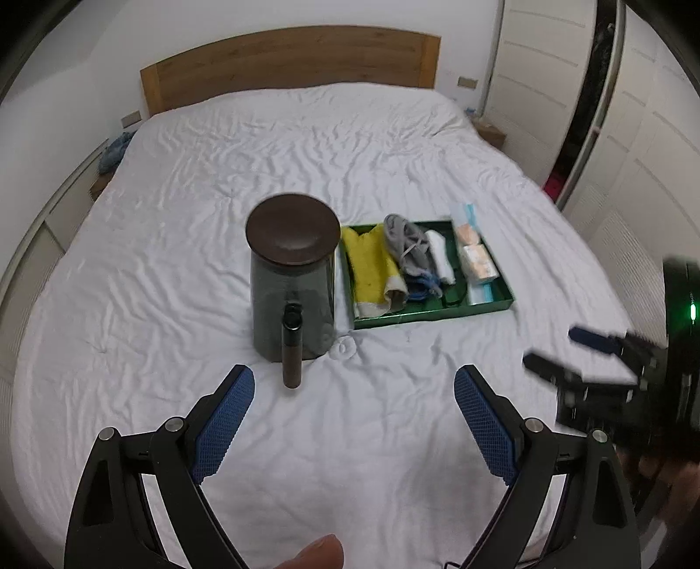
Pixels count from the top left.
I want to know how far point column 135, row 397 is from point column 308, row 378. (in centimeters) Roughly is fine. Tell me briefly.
The Euclidean distance from point column 135, row 397 to point column 308, row 378 measures 30 centimetres.
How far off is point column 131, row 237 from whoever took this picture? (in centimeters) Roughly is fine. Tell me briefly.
Measured from the camera, point column 131, row 237 is 52 centimetres away.
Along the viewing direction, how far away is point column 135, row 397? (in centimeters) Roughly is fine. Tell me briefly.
Point column 135, row 397 is at a depth of 31 centimetres.
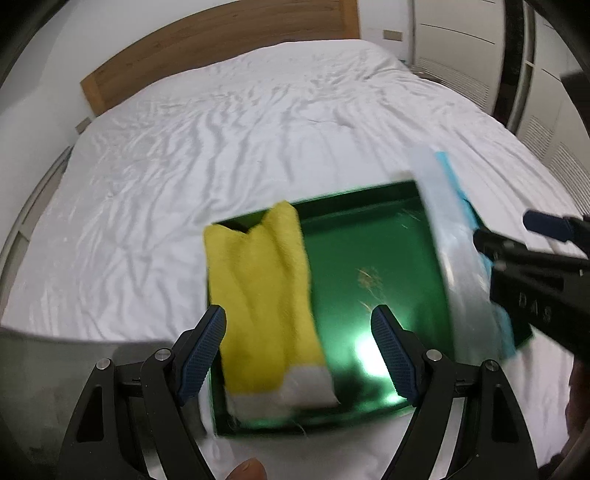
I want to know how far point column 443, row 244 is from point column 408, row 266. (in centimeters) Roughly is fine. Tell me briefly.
The Euclidean distance from point column 443, row 244 to point column 408, row 266 measures 4 centimetres.
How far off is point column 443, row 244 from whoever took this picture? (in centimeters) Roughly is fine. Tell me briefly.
Measured from the camera, point column 443, row 244 is 18 centimetres away.
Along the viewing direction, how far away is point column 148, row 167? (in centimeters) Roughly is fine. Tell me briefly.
Point column 148, row 167 is at a depth of 40 centimetres.
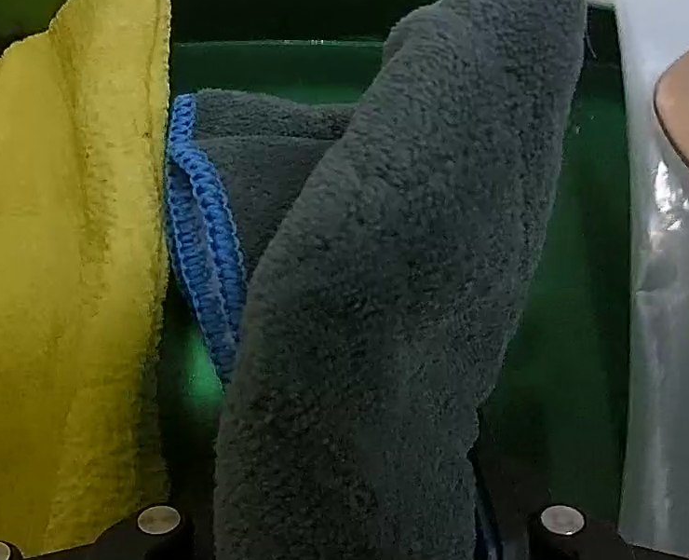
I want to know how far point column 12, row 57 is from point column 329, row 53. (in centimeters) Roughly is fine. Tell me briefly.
The Euclidean distance from point column 12, row 57 to point column 329, row 53 measures 9 centimetres.
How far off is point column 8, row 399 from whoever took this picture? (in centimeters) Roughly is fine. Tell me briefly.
Measured from the camera, point column 8, row 399 is 11 centimetres away.
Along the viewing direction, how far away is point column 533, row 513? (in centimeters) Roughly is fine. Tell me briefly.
Point column 533, row 513 is at a depth of 8 centimetres.
